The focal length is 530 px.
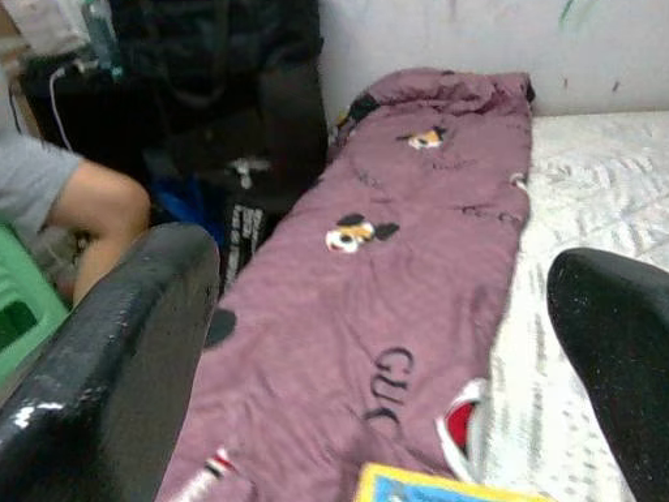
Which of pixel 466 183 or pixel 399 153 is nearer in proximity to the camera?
pixel 466 183

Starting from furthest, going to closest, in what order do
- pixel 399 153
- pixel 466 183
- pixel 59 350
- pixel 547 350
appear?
pixel 399 153 > pixel 466 183 > pixel 547 350 > pixel 59 350

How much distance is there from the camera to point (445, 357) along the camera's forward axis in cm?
59.2

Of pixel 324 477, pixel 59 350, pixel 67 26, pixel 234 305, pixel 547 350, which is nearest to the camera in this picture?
pixel 59 350

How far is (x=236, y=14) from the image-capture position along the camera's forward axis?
110.7 cm

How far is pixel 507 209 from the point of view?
90.0cm

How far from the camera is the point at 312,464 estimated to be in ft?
1.540

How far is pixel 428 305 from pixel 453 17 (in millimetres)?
977

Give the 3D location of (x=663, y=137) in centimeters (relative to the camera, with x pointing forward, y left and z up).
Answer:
(114.3, -73.2, 25.3)

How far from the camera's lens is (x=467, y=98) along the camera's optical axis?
1.348m

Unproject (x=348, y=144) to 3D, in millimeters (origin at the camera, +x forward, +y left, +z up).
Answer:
(1324, -35, 270)

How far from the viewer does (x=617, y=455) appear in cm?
8.2

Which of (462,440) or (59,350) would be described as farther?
(462,440)

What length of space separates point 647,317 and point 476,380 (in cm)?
51.4

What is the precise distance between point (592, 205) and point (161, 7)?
972 millimetres

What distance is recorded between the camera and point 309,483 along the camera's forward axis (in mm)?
455

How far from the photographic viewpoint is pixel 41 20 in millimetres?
1450

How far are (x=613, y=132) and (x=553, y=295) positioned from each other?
1.299 metres

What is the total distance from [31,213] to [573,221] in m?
0.976

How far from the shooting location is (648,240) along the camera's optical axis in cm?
78.7

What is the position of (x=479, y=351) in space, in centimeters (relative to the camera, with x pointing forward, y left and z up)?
(60.2, -16.4, -11.4)

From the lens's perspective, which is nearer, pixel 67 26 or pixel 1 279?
pixel 1 279

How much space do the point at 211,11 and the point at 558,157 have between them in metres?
0.807
